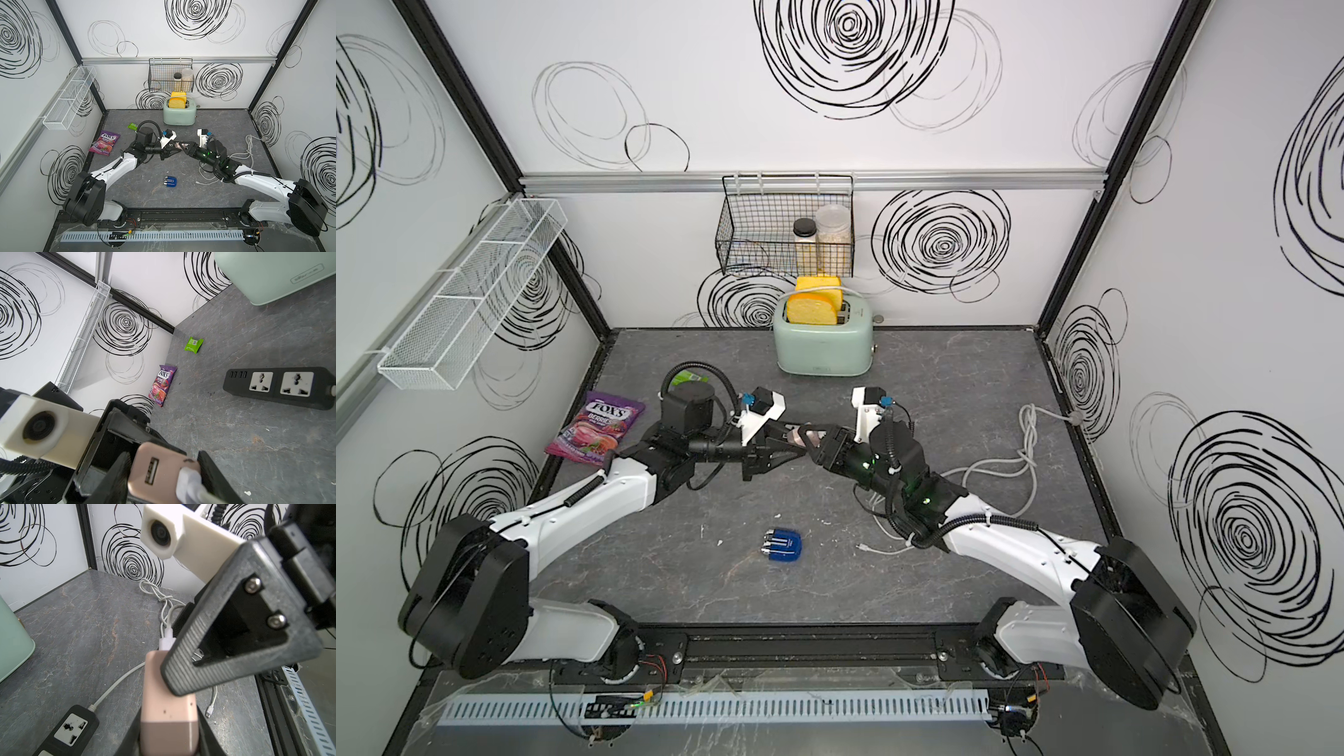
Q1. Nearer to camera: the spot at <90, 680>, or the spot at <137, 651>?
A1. The spot at <90, 680>.

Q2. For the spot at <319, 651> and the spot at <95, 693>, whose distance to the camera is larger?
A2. The spot at <95, 693>.

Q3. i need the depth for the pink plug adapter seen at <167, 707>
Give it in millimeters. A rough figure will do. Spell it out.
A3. Sixty-five millimetres.

